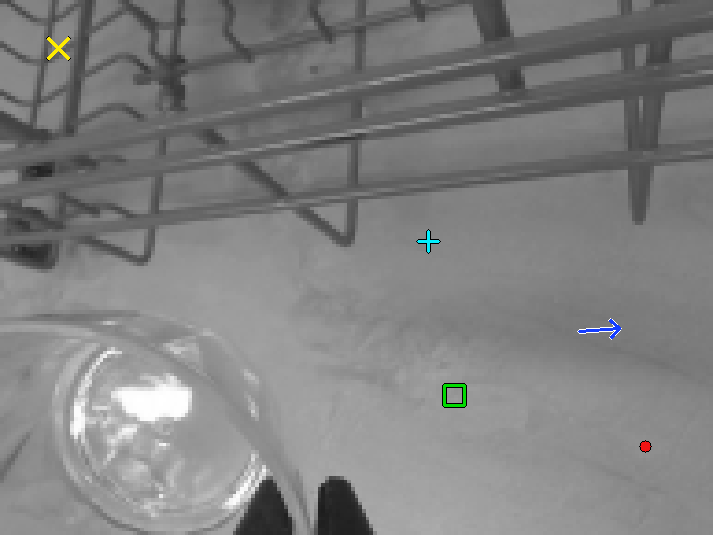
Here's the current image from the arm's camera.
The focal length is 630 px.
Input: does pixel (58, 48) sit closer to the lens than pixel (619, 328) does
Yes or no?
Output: No
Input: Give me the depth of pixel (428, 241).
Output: 291mm
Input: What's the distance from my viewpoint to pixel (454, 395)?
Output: 267mm
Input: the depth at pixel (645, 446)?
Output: 237mm
